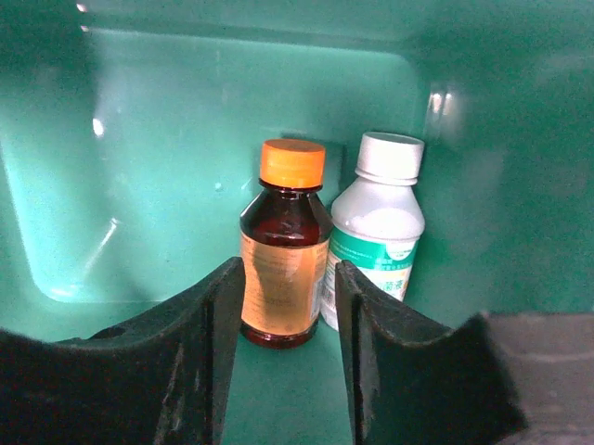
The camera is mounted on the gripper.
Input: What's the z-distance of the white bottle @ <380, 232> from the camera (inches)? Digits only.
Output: 6.5
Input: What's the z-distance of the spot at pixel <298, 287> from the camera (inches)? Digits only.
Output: 6.7
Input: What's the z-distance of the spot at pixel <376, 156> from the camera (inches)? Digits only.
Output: 6.4
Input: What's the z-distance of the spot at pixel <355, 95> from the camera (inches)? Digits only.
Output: 7.2
